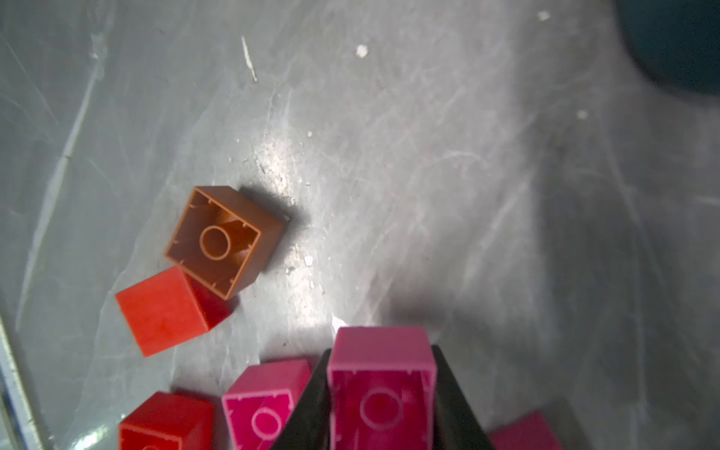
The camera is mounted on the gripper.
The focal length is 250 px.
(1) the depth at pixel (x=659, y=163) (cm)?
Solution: Approx. 10.2 centimetres.
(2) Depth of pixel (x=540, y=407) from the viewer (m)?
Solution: Approx. 0.120 metres.
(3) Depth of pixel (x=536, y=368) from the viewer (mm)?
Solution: Approx. 118 millimetres.
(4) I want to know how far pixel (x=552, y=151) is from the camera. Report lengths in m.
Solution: Approx. 0.106 metres.
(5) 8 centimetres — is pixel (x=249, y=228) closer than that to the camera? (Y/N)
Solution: N.
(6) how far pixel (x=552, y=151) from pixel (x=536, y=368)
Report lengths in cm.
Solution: Approx. 9.2 centimetres.
